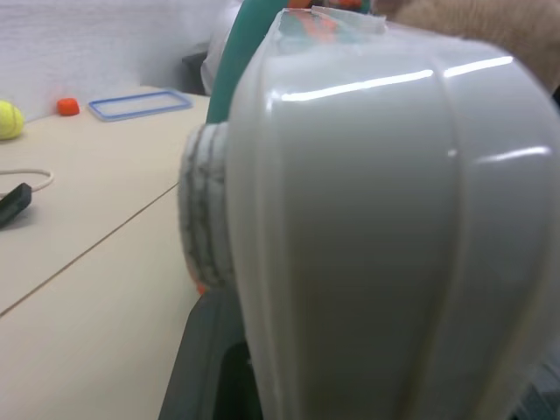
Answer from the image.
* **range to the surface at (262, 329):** 50 millimetres.
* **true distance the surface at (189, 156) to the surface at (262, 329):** 29 millimetres.
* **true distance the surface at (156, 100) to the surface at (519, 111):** 839 millimetres.
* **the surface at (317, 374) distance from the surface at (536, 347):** 34 millimetres.
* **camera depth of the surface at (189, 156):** 54 millimetres.
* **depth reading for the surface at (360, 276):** 47 millimetres.
